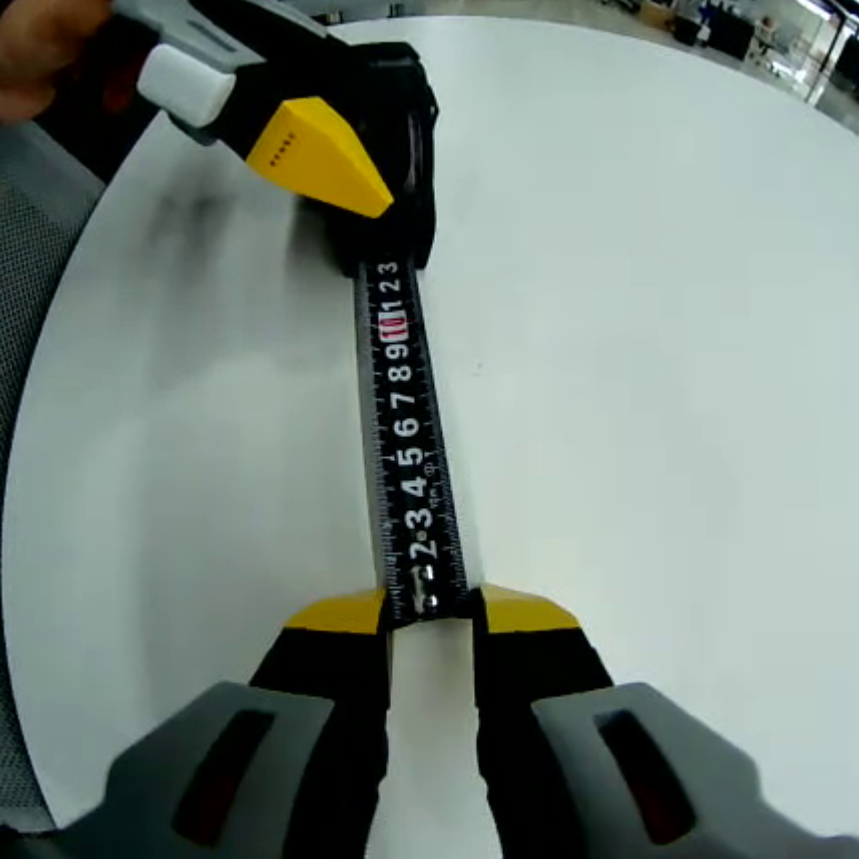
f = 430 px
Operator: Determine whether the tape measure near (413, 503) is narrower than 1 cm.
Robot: no
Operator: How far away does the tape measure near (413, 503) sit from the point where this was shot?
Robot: 12.6 cm
